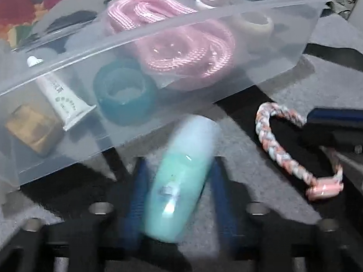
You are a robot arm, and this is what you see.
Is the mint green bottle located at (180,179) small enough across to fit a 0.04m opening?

Yes.

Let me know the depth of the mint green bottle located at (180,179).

0.106m.

